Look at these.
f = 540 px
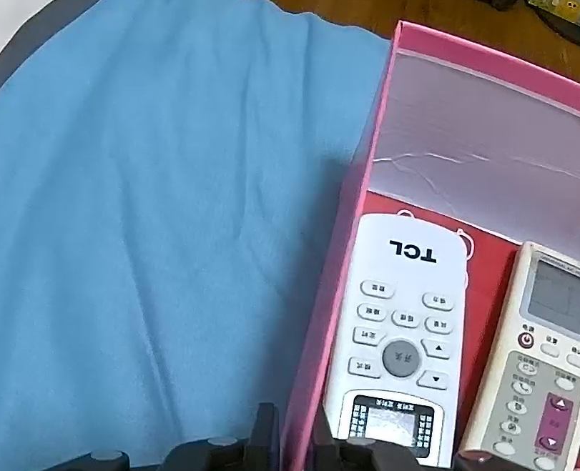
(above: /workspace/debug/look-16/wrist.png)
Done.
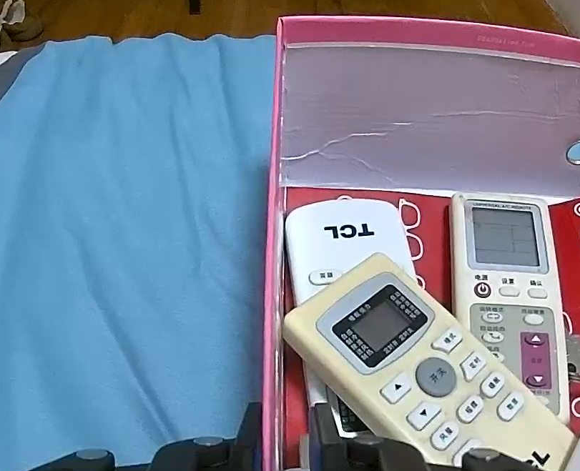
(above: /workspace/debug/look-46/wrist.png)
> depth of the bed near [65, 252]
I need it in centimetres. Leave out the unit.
28
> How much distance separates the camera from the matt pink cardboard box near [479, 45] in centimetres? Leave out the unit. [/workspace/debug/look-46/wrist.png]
23
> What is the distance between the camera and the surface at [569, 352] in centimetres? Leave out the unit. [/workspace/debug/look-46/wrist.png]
22
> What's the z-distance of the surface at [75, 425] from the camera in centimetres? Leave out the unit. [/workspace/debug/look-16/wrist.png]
21
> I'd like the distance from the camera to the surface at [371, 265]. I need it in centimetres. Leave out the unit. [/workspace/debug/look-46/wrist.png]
22
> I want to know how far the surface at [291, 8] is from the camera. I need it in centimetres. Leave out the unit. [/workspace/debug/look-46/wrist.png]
126
